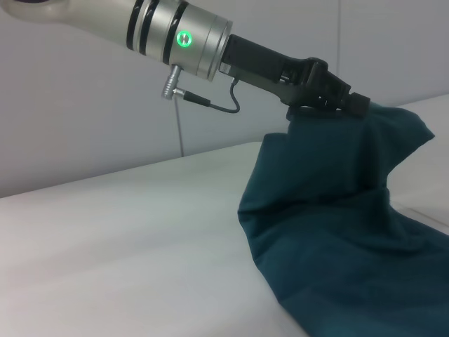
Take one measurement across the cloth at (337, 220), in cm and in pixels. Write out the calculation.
Real size ~ 21.4 cm
Edges: (240, 220), (414, 220)
Apparent size = 414 - 240 = 174 px
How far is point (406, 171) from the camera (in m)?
0.669
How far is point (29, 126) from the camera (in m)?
0.729
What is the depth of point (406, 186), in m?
0.620
